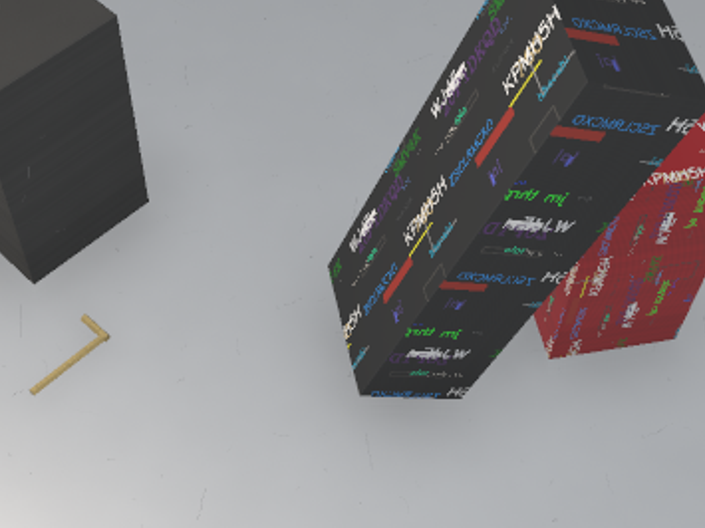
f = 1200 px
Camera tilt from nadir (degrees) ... 36
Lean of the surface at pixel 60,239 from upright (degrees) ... 0
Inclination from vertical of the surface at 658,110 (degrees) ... 0
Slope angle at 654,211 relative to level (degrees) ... 90
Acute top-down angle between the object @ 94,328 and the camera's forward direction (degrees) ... 41
